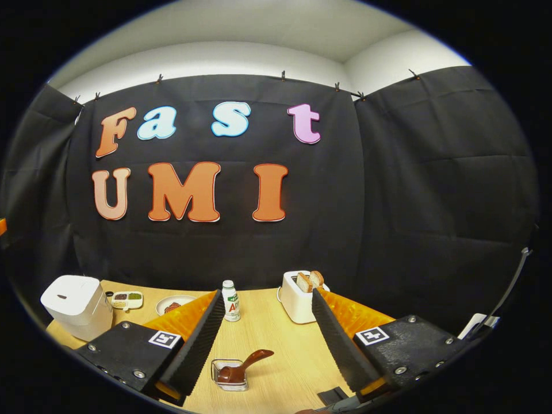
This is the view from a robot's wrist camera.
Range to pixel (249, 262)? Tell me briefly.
Roughly 91.7cm from the viewpoint.
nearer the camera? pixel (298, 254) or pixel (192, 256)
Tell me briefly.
pixel (192, 256)
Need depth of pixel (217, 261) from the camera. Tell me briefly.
Pixel (217, 261) sits about 87.7cm away.
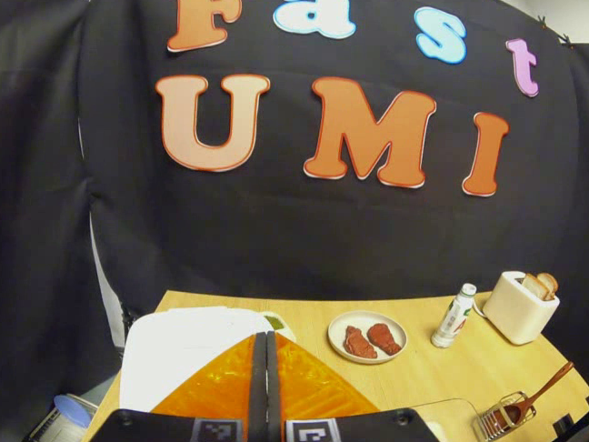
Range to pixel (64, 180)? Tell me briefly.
Roughly 68.4cm from the viewpoint.
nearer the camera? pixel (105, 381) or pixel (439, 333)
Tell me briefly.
pixel (439, 333)
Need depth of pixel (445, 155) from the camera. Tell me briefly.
Pixel (445, 155) sits about 79.7cm away.
